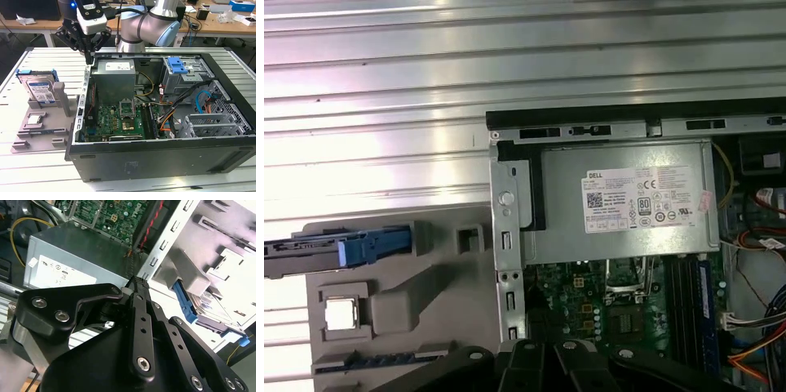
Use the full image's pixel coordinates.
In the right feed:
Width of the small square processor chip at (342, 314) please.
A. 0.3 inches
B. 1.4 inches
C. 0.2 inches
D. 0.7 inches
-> B
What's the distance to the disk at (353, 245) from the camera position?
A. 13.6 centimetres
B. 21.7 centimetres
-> B
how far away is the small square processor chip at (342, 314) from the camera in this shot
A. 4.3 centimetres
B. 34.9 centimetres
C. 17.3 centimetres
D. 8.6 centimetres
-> B
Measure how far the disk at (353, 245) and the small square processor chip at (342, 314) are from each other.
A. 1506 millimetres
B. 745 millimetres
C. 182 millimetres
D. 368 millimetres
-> C
